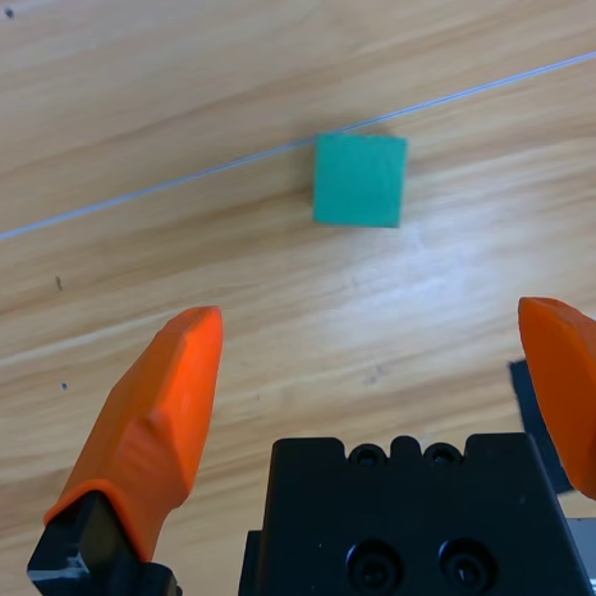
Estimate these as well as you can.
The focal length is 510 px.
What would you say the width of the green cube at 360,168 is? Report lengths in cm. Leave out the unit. 3.9
